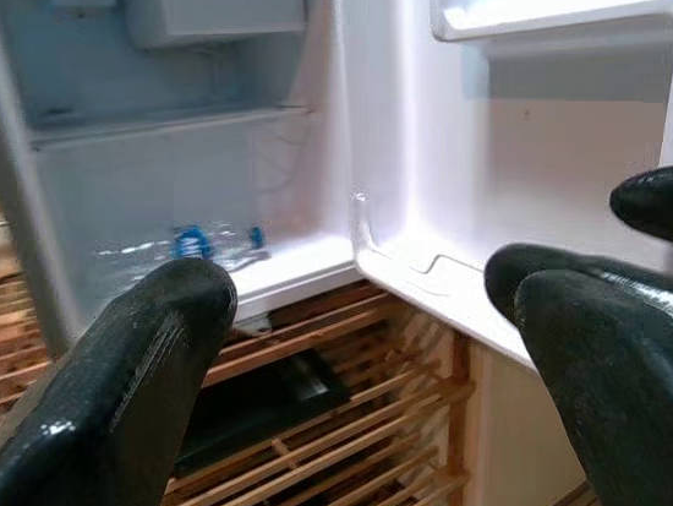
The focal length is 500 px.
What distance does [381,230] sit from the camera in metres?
0.596

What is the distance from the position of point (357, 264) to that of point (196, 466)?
0.994 feet

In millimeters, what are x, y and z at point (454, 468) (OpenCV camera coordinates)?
(191, 349, 814)

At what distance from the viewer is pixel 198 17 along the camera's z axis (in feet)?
1.765

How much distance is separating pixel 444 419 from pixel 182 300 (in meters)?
0.774

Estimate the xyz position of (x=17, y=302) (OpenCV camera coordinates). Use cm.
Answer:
(-43.7, 6.7, 67.7)

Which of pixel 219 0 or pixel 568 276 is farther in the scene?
pixel 219 0

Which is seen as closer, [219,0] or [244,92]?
[219,0]

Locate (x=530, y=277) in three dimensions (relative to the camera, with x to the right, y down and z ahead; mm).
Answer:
(36, 5, 93)

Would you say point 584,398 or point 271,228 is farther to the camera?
point 271,228

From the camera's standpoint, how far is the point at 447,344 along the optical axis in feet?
2.402

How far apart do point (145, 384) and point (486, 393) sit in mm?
720

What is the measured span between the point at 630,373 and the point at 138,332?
6.5 cm

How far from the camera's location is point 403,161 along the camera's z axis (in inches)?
20.93

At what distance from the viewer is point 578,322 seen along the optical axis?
75 millimetres

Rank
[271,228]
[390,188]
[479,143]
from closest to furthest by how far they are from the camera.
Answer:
1. [479,143]
2. [390,188]
3. [271,228]

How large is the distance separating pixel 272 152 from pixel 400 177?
8.79 inches

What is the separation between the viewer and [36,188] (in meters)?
0.422

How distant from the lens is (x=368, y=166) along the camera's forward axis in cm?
57.5

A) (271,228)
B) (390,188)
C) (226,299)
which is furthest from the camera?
(271,228)

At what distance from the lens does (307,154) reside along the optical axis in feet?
2.287

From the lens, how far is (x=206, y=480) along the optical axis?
60.7 cm

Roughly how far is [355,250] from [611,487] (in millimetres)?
523
